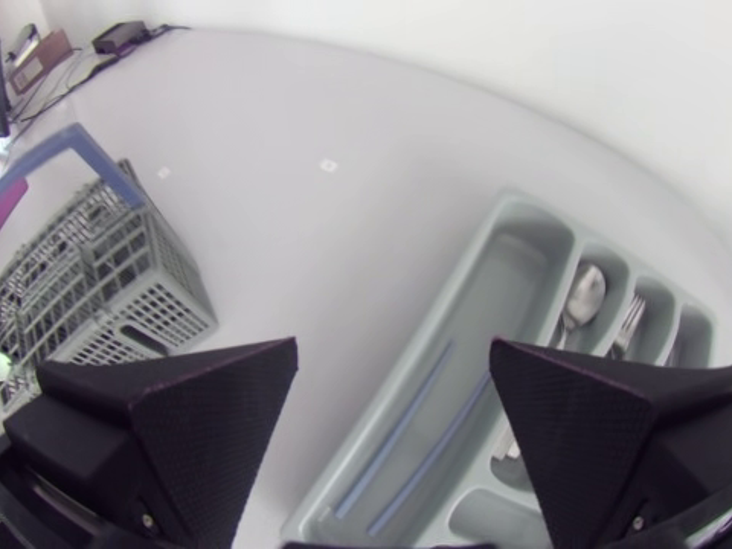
Q: quick check: point <380, 467> or point <215, 244> closer to cam?
A) point <215, 244>
B) point <380, 467>
A: B
Q: Hey, which is nearer the camera, point <322, 25> or point <366, 269>?
A) point <322, 25>
B) point <366, 269>
A: B
Q: Which is nearest the camera out of point <403, 234> and point <494, 215>?
A) point <403, 234>
B) point <494, 215>
A: B
Q: Checking: how far is point <331, 539> from my camera right now?
A) 0.078m
B) 0.130m
C) 0.047m
D) 0.216m
A: D
